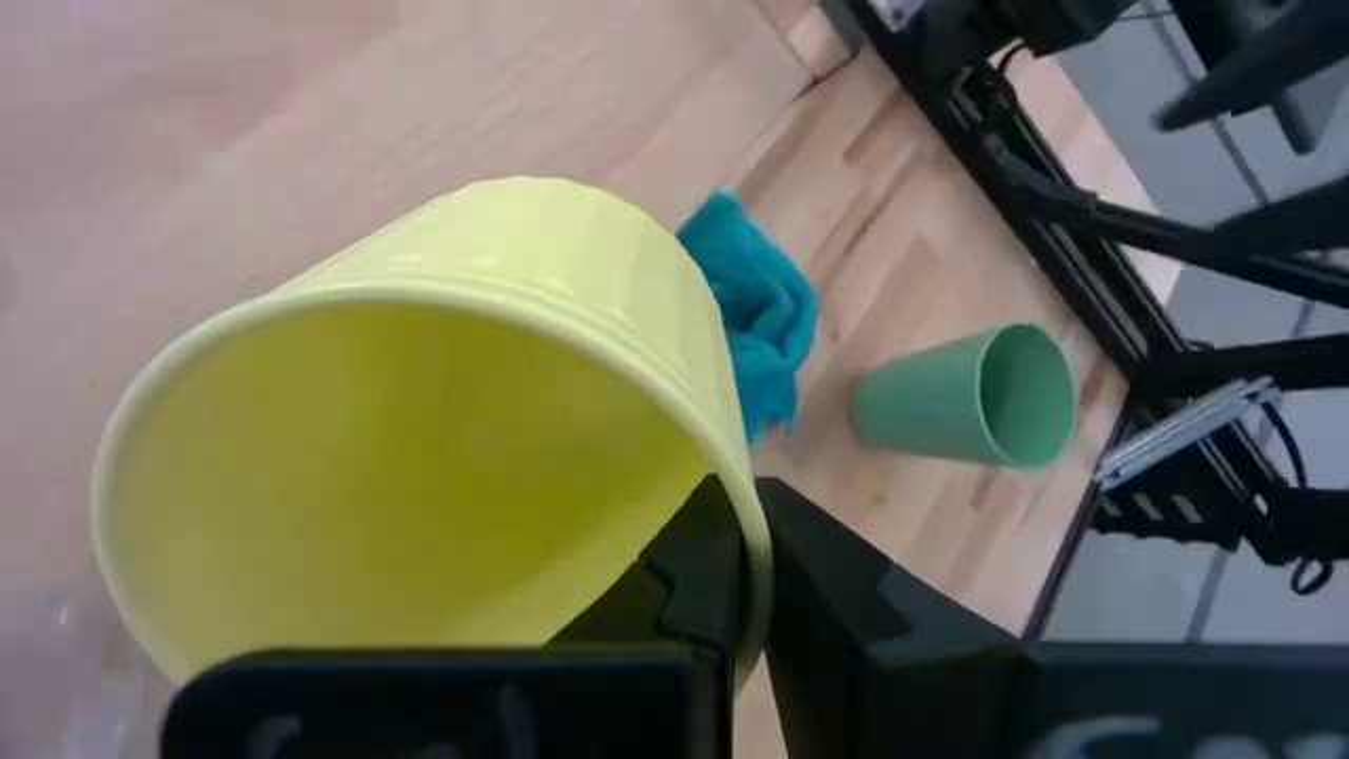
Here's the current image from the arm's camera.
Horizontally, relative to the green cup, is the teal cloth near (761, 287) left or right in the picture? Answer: Left.
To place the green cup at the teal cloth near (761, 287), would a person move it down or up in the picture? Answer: Up.
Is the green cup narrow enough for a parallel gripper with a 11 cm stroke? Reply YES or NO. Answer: YES.
